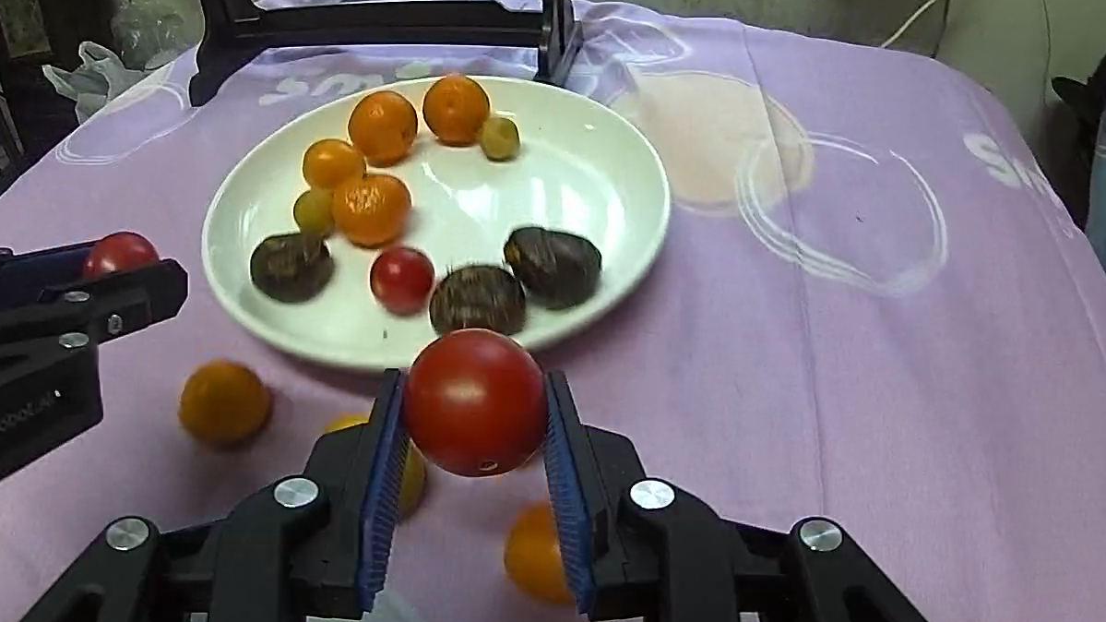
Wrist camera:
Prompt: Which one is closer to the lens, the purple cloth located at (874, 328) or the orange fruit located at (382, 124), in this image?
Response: the purple cloth

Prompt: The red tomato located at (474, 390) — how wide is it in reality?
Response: 2.7 cm

